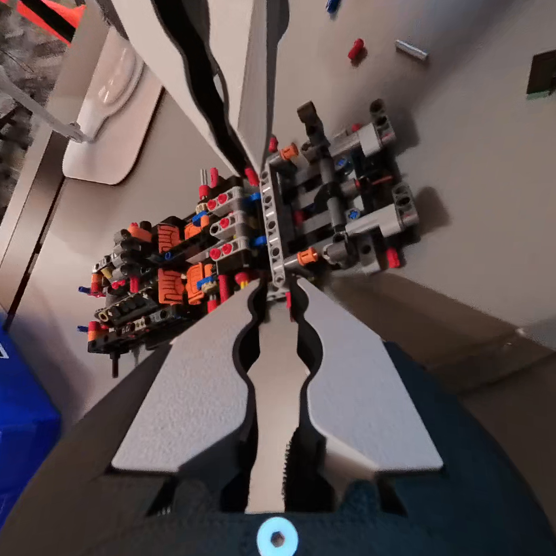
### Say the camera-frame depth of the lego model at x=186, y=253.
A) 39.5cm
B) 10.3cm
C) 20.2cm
C

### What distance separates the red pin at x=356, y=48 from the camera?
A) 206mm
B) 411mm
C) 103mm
A

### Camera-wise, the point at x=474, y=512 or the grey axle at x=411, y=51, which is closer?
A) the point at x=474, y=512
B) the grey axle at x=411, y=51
A

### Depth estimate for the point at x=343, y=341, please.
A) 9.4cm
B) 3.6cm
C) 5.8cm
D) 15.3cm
A

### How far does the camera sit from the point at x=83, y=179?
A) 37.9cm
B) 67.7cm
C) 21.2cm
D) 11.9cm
A

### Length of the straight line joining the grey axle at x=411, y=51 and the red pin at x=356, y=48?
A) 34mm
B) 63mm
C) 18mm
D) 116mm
A

